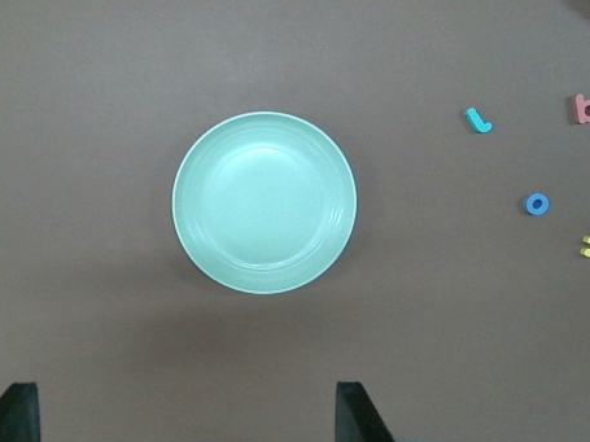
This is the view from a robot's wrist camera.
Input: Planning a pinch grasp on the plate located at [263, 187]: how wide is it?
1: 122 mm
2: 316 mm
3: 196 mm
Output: 3: 196 mm
